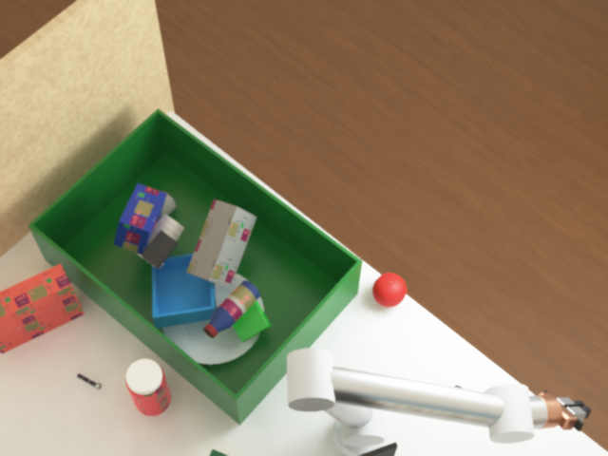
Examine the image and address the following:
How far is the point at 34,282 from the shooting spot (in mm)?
2068

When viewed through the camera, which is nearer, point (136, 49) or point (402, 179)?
point (136, 49)

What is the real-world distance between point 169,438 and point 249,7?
1.81 meters

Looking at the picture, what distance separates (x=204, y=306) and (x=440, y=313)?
97.5 centimetres

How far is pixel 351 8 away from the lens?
3.43 metres

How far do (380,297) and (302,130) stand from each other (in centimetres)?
112.9

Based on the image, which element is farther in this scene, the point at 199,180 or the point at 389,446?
the point at 199,180

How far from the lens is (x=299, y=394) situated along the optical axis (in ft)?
5.67

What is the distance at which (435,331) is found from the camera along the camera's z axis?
219.8 centimetres

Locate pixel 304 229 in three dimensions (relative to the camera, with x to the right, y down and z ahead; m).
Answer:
(0.001, 0.003, 2.160)

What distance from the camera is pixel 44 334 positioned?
7.157 feet

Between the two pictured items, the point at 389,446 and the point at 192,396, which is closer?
the point at 389,446

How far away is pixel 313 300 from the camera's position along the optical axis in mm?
2226

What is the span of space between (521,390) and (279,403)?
21.03 inches

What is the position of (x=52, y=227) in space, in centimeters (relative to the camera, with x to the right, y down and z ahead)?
(-55.7, -0.1, 218.9)

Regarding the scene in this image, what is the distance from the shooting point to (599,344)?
2.86m

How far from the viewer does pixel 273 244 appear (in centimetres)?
229.0
